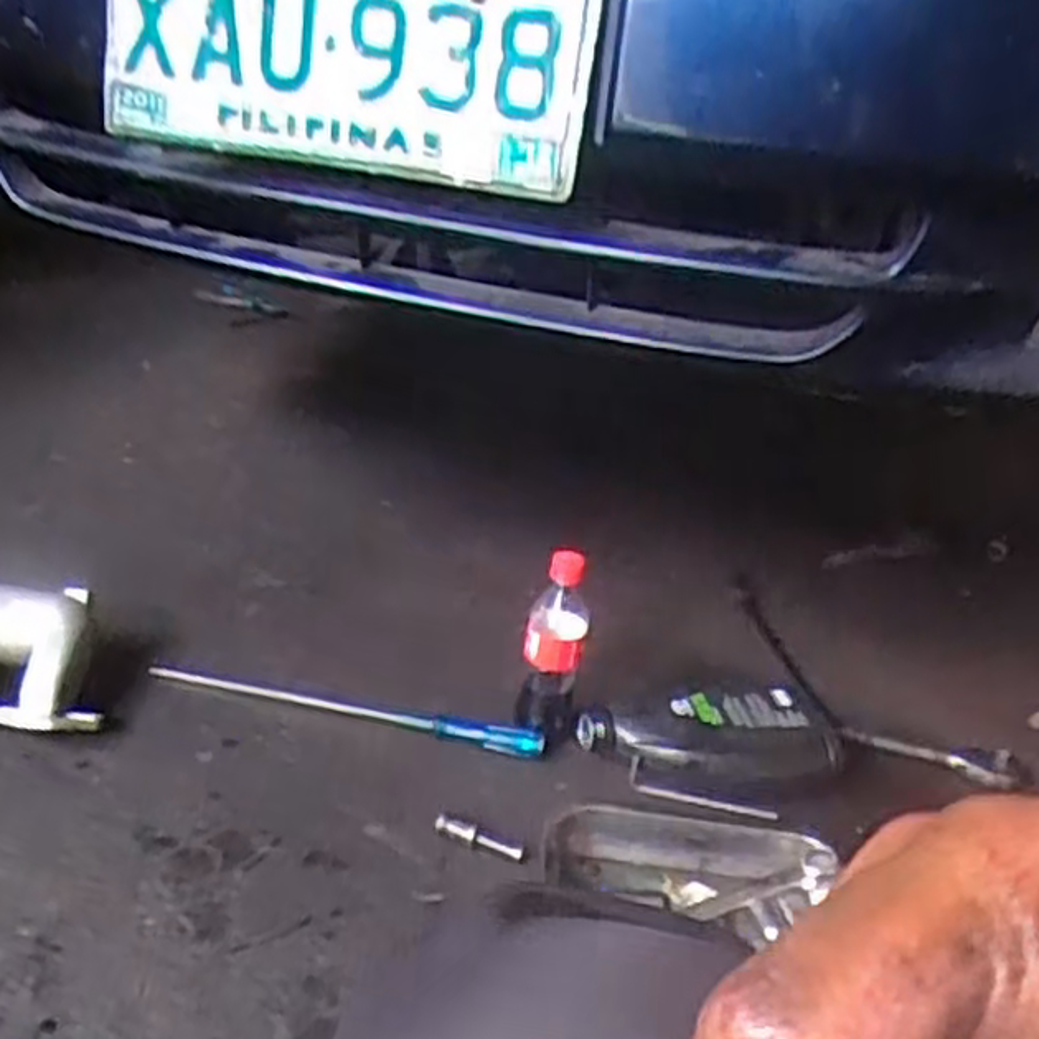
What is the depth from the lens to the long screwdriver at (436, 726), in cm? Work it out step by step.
Opposite edges: (152, 676), (544, 744)
Real span across the view ≈ 38.6 cm
Span in the image = √((544 − 152)² + (744 − 676)²) = 398 px
Focal length ≈ 1110 px
Depth = focal length × real span / span in the image = 1110 × 38.6 / 398 = 107.7 cm
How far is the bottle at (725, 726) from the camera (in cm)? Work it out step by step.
Opposite edges: (573, 731), (837, 733)
Real span across the view ≈ 24.7 cm
Span in the image = √((837 − 573)² + (733 − 731)²) = 264 px
Depth = focal length × real span / span in the image = 1110 × 24.7 / 264 = 103.9 cm
